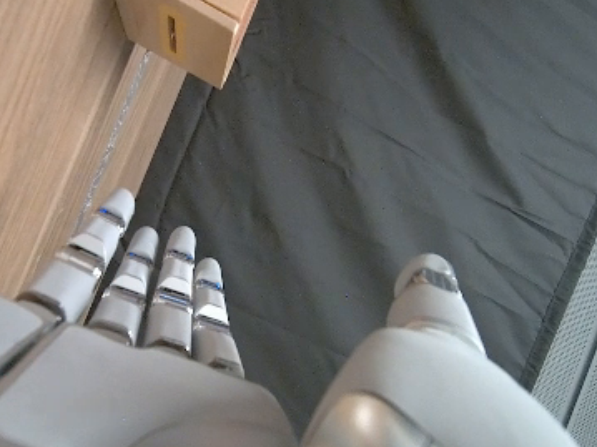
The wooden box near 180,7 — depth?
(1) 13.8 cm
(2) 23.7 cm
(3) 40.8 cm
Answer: (2)
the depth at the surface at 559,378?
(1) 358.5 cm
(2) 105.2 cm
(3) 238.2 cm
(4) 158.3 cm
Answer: (4)
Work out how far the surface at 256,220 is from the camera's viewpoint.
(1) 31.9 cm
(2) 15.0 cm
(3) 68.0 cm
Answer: (3)
